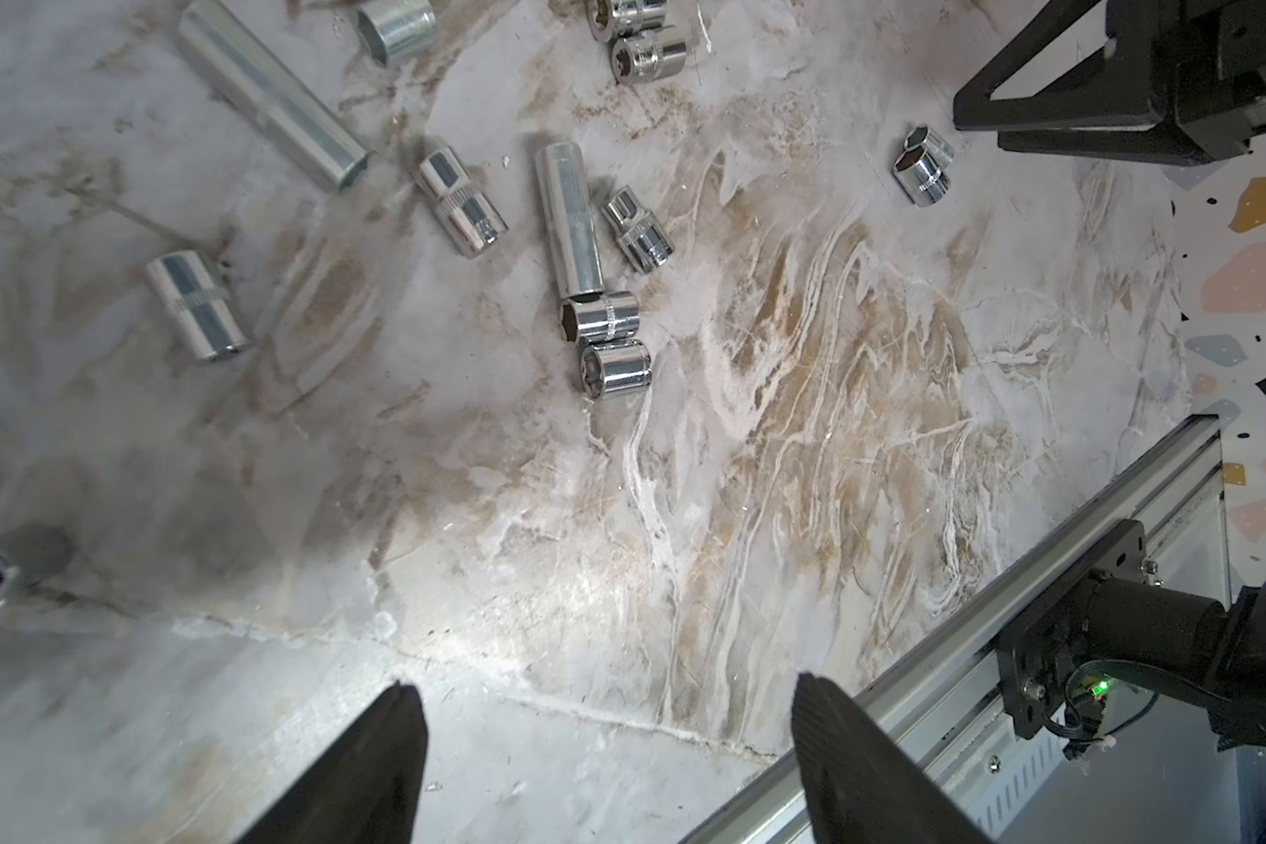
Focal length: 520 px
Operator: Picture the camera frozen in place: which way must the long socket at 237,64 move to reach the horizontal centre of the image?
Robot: Right.
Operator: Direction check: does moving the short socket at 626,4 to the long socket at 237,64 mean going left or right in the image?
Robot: Left.
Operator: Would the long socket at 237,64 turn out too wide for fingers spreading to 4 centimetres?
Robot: Nope.
